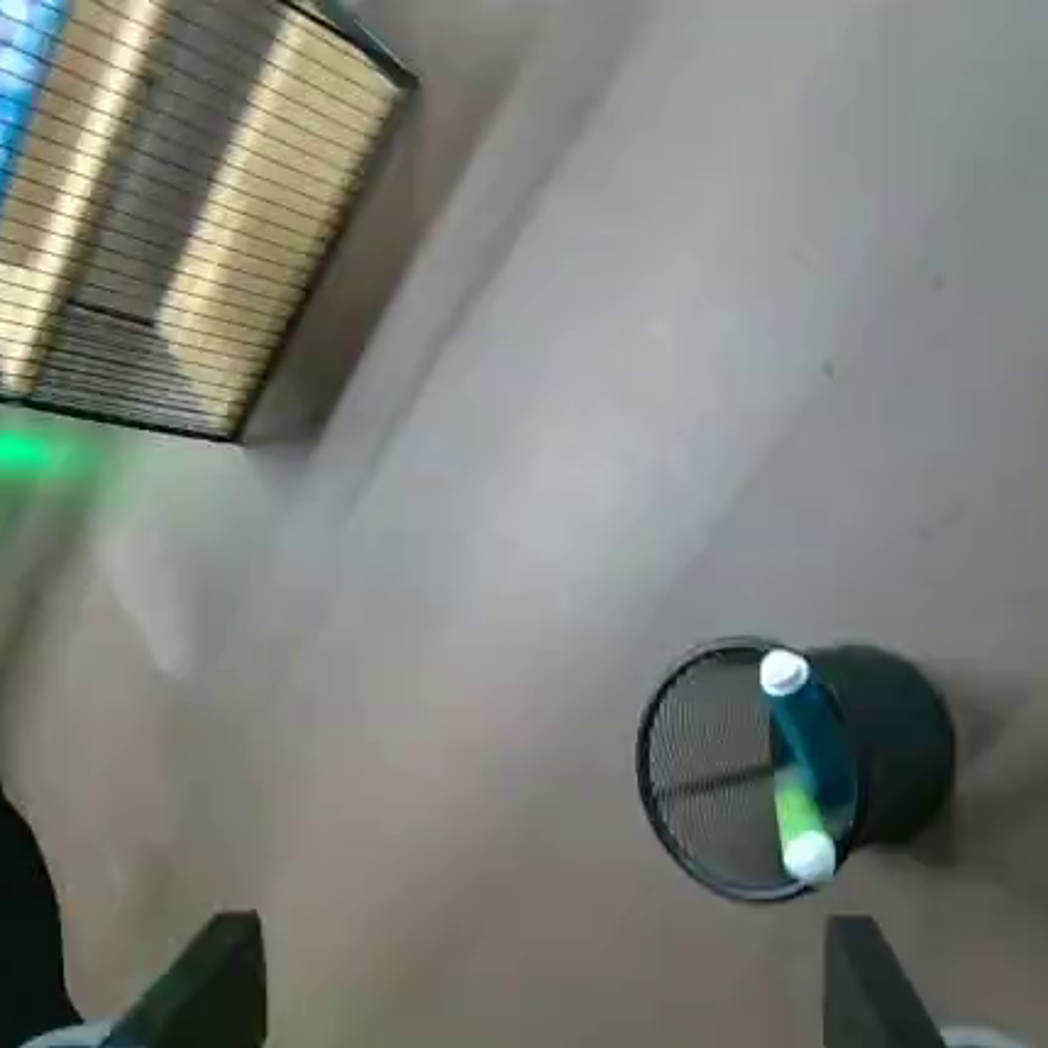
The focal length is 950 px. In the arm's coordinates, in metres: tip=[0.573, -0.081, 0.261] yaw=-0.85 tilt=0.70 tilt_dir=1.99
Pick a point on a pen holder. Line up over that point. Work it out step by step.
Pen holder: at (892, 746)
Where the gripper would land: (1012, 768)
Error right in the picture ≈ -0.026 m
Error up in the picture ≈ 0.012 m
Picture right, in the arm's axes = (cos(yaw), sin(yaw)) = (cos(-0.85), sin(-0.85)) = (0.660, -0.751)
Picture up, in the arm's axes = (-sin(yaw), cos(yaw)) = (0.751, 0.660)
Move = error right × picture right + error up × picture up = -0.026 × (0.660, -0.751) + 0.012 × (0.751, 0.660) = (-0.008, 0.027) m
Goal = tip + move = (0.573, -0.081) + (-0.008, 0.027) = (0.565, -0.054) m
Length of the move = √((-0.008)² + 0.027²) = 0.028 m
Lined up before the move (within 0.02 m)? 0.028 ≥ 0.02, so no
